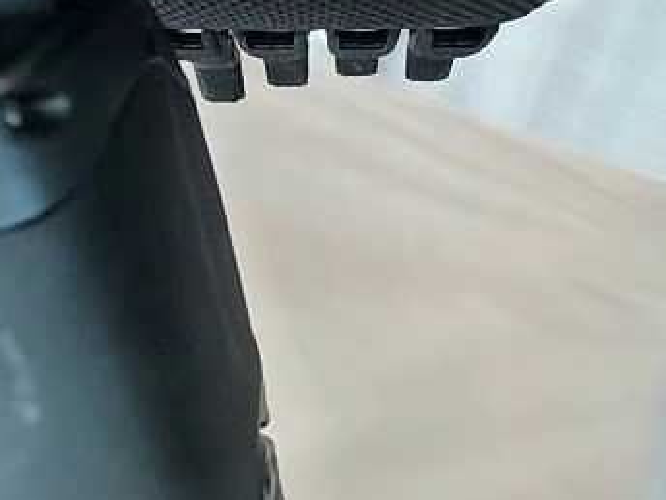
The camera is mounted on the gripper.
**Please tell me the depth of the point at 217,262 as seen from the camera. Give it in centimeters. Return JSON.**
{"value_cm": 7.4}

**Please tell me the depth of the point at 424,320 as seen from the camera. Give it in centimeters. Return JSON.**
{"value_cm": 31.1}

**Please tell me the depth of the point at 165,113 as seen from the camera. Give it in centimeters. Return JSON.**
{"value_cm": 6.2}

